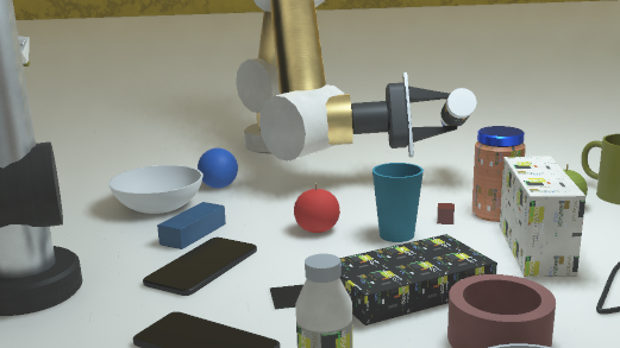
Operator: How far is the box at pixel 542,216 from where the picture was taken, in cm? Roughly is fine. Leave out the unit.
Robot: 83
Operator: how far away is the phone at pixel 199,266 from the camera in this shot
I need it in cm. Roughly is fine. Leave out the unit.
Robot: 90
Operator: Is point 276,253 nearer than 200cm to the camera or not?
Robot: Yes.
